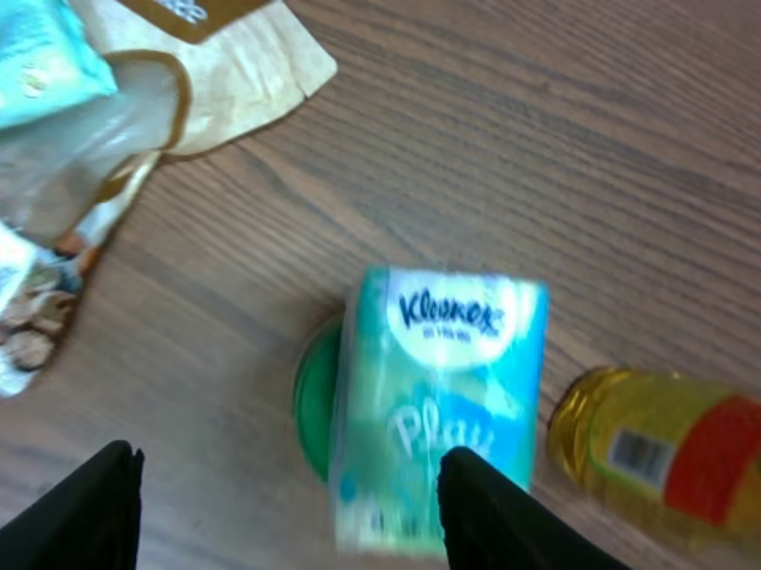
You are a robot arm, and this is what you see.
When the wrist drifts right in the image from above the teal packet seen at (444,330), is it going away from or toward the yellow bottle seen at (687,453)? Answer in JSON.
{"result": "toward"}
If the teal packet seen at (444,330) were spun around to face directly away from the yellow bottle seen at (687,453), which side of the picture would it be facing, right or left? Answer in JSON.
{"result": "left"}
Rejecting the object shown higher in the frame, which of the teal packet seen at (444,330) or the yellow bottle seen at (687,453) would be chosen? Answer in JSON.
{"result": "the yellow bottle"}
